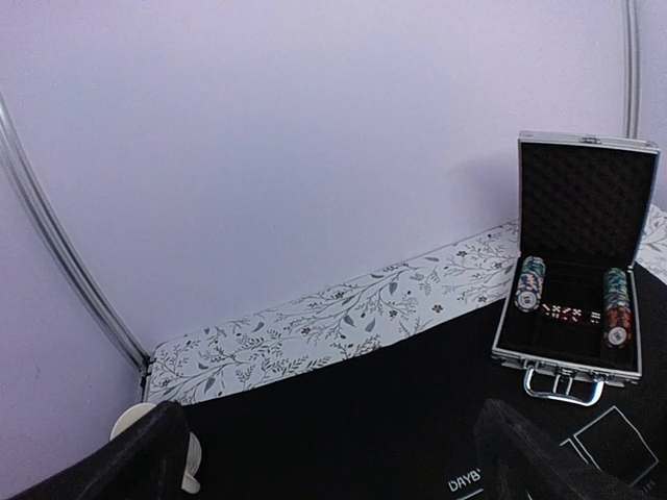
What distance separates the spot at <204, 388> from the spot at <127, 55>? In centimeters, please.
50.3 centimeters
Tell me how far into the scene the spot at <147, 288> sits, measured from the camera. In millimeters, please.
557 millimeters
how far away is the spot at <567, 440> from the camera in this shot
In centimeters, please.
29.7 centimeters
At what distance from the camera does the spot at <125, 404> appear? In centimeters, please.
51.8 centimeters
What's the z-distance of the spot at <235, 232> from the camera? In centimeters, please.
54.9 centimeters
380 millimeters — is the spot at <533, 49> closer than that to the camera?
no
